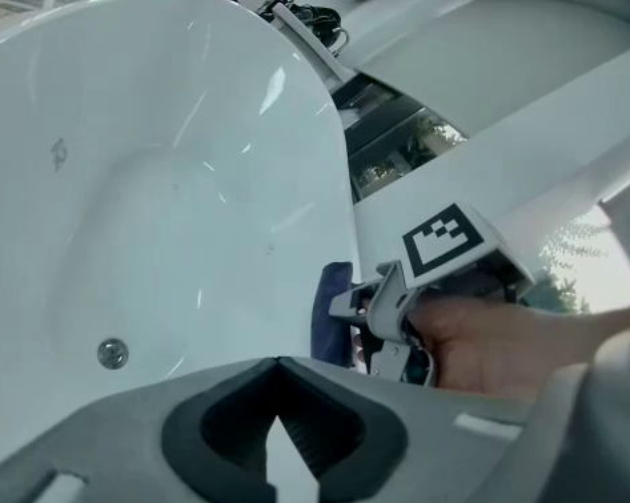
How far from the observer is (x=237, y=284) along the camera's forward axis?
0.502 metres

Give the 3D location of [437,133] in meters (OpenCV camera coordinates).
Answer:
(0.653, -0.609, 0.927)

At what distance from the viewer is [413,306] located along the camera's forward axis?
141 mm

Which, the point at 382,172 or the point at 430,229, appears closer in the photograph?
the point at 430,229

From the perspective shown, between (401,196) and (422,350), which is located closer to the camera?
(422,350)

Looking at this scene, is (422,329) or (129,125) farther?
(129,125)

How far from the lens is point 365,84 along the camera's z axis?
1431 mm

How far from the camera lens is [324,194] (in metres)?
0.505

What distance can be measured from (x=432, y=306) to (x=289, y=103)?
81.6 cm

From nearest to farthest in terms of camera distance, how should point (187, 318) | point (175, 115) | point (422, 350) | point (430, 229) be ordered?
point (422, 350) < point (430, 229) < point (187, 318) < point (175, 115)

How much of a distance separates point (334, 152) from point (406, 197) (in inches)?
10.43

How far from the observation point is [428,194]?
0.412 meters

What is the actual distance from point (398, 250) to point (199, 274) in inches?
21.36

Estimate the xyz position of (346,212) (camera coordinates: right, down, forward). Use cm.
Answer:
(7.1, -8.6, 44.4)

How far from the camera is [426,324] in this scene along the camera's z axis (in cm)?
13.1

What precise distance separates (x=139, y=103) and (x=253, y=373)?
75.9cm

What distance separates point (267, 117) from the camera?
0.667m

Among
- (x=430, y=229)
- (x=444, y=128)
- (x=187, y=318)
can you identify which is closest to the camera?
(x=430, y=229)

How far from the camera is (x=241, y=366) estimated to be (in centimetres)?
8.5

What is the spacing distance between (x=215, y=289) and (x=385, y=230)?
47.3 centimetres

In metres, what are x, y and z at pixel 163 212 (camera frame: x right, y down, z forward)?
(-0.457, -0.128, 0.504)

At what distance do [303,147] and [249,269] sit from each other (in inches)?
17.26

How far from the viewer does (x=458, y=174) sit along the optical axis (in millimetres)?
381
